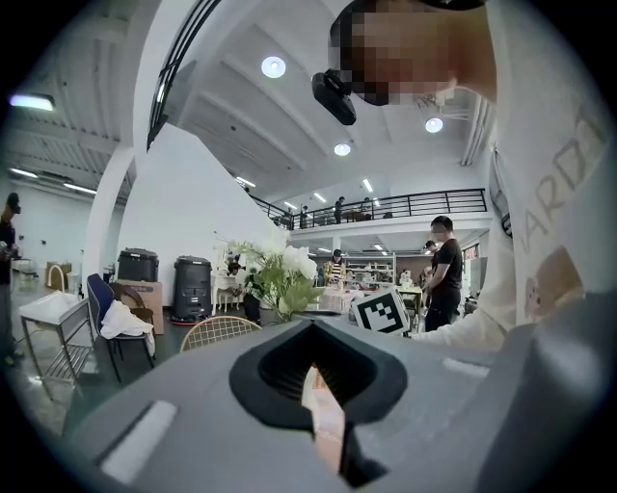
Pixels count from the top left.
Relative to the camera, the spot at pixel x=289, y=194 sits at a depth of 24.6 ft.
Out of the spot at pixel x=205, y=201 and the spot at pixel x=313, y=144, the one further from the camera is the spot at pixel x=313, y=144.
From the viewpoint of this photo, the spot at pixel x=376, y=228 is 14.6 ft away.
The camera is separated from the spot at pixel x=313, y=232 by 19.3 ft.
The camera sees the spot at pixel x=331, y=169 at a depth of 20.0 ft.
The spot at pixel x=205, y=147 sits 8.2 ft from the camera.
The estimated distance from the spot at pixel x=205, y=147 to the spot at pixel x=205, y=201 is 4.3 ft.
